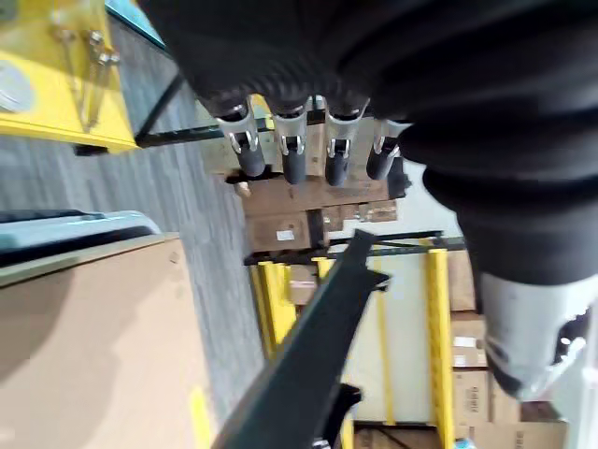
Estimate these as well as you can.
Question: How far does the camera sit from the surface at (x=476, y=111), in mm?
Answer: 49 millimetres.

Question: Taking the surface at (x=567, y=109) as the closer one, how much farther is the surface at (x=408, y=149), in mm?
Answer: 25 millimetres.

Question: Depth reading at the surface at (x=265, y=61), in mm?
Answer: 69 millimetres.

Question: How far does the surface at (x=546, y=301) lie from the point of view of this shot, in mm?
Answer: 56 millimetres.

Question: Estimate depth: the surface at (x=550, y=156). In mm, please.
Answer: 44 millimetres.

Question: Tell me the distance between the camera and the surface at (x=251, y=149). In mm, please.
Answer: 154 millimetres.

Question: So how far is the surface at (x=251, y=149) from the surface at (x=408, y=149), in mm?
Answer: 105 millimetres.

